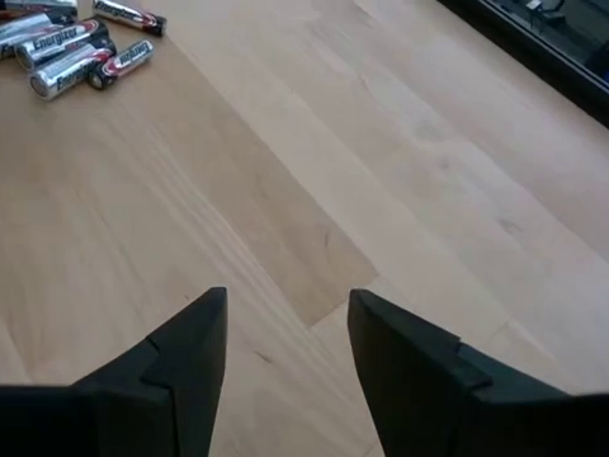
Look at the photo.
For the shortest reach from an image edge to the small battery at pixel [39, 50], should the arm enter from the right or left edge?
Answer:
Left.
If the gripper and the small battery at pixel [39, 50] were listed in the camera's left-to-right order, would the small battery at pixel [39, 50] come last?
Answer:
No.
